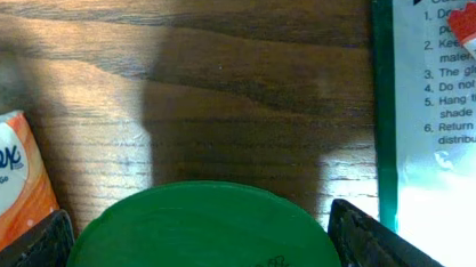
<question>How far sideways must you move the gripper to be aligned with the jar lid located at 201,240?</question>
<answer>0.1 in right.</answer>
